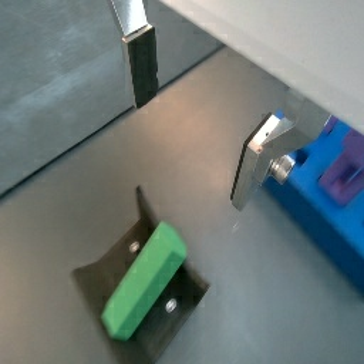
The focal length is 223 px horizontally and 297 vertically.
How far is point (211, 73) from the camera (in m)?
0.478
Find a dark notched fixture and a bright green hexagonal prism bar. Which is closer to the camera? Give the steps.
Dark notched fixture: at (106, 270), depth ≈ 29.1 cm
Bright green hexagonal prism bar: at (146, 280), depth ≈ 22.7 cm
Comparison: 22.7 < 29.1
Closer to the camera: bright green hexagonal prism bar
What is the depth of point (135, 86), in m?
0.149
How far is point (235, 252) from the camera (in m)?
0.322
